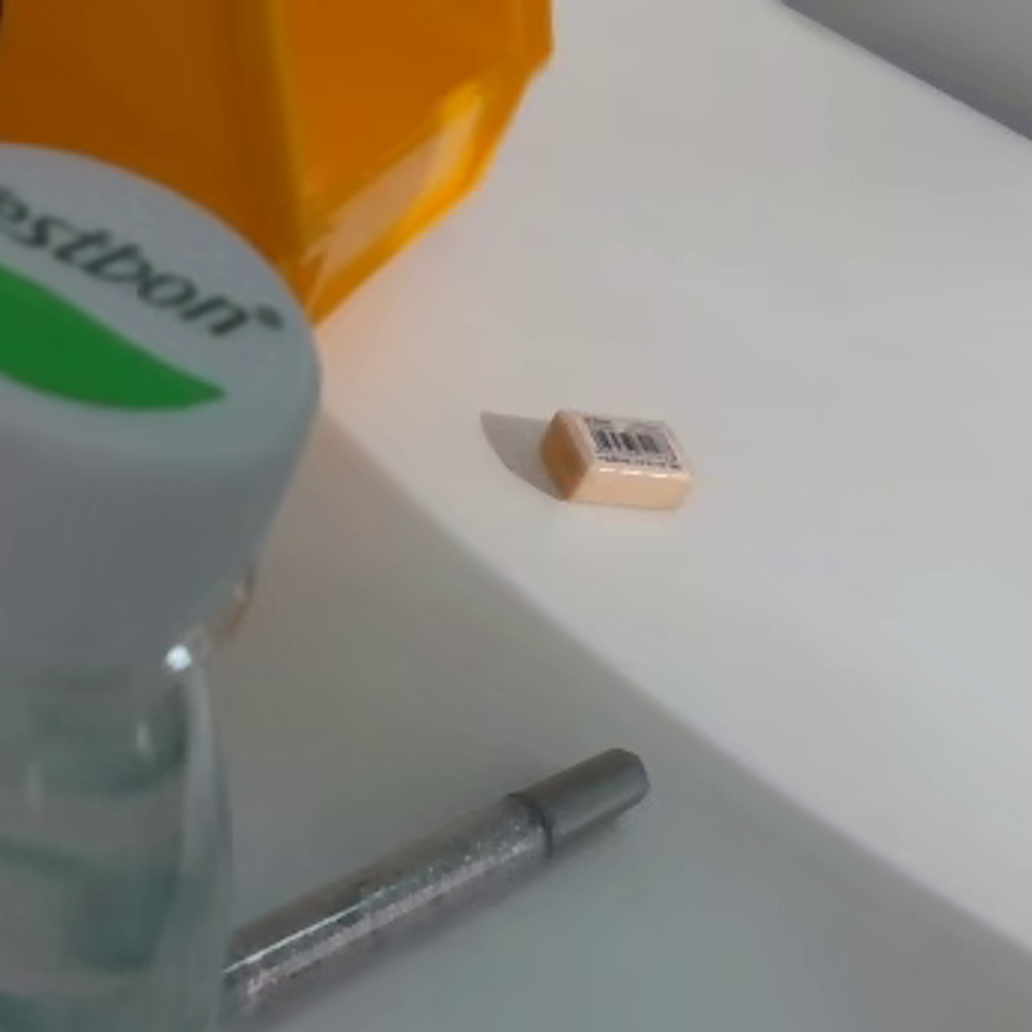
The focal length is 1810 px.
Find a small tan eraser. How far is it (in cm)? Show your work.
Pixel: (603, 460)
Edge pixels: (545, 452), (687, 472)
Size in the image = sqrt((687 - 545)^2 + (472 - 452)^2) = 143 px
Actual size ≈ 3.4 cm
Depth = focal length * actual size / size in the image = 1810 * 3.4 / 143 = 43.0 cm
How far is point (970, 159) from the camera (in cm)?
65.9
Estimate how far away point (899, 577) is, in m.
0.46
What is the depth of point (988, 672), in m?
0.44
